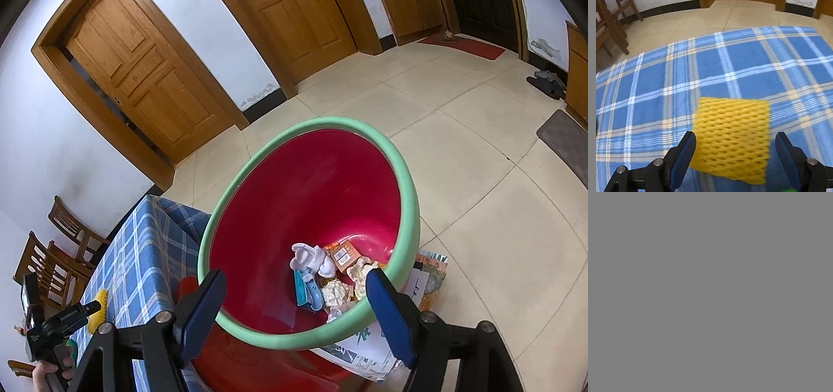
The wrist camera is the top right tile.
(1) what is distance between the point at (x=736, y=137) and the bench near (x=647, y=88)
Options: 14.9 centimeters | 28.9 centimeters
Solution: 14.9 centimeters
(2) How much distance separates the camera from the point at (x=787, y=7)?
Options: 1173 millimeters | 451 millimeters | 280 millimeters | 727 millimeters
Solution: 1173 millimeters
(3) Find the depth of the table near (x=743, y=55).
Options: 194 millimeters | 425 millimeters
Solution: 194 millimeters
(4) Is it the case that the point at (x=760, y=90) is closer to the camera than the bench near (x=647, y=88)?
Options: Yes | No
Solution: Yes
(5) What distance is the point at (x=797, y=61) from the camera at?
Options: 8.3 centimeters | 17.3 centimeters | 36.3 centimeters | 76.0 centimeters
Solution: 17.3 centimeters
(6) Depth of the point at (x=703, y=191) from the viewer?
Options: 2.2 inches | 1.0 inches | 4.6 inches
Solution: 4.6 inches
